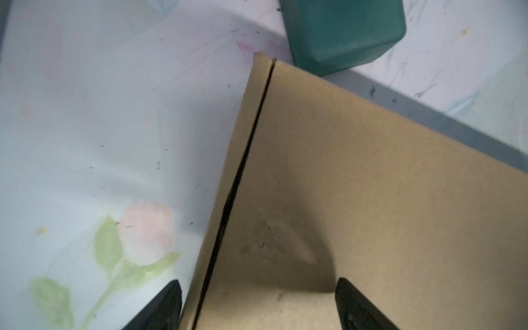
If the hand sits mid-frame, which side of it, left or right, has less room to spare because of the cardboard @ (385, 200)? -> right
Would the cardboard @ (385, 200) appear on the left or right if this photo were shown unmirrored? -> right
